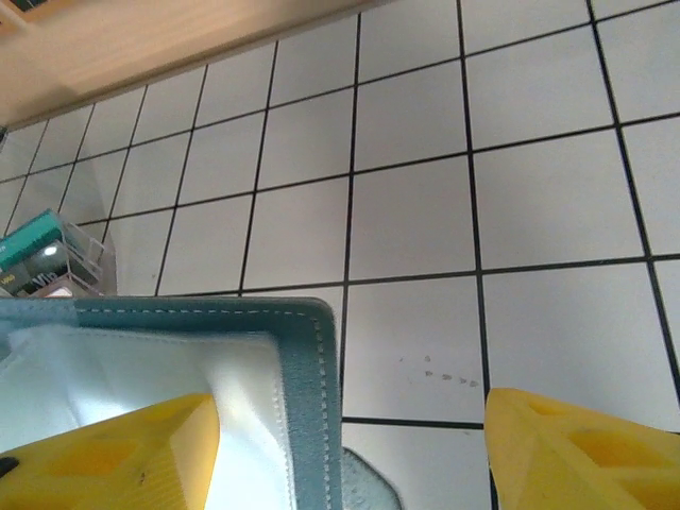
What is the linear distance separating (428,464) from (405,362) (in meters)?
0.065

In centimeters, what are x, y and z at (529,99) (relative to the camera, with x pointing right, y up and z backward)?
(14.8, 12.4, -32.4)

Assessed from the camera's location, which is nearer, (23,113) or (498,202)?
(498,202)

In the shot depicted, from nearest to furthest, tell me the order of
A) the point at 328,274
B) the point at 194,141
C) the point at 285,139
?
the point at 328,274 < the point at 285,139 < the point at 194,141

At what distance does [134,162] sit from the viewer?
1.640 ft

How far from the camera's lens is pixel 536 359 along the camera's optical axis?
0.845 feet

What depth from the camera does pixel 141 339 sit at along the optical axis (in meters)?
0.091

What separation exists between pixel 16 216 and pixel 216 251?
0.367 metres

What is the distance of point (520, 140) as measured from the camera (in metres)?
0.315

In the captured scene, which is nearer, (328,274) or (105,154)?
(328,274)

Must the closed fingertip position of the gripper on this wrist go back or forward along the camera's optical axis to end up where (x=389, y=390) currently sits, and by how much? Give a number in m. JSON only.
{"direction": "forward", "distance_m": 0.193}

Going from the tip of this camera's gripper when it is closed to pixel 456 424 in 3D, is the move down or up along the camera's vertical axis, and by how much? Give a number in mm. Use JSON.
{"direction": "down", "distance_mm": 69}

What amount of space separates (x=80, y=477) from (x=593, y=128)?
345 mm

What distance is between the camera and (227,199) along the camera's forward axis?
41.5 centimetres

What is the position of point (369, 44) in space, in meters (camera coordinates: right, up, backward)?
(0.029, 0.214, -0.415)

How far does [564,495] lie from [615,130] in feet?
1.004

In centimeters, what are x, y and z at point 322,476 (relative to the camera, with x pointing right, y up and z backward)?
(-0.4, -5.2, -10.0)

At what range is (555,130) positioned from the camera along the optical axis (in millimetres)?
307

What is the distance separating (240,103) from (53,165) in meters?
0.309

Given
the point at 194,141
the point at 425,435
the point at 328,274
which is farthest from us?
the point at 194,141

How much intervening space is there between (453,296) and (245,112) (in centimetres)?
30.4

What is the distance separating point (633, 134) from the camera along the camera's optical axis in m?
0.283

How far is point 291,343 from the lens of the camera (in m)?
0.087

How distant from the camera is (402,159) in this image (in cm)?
35.1

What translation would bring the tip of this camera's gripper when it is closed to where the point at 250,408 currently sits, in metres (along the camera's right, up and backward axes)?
(-0.022, 0.001, -0.002)

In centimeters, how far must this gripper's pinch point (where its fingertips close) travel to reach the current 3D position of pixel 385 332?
21.2

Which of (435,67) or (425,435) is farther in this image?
(435,67)
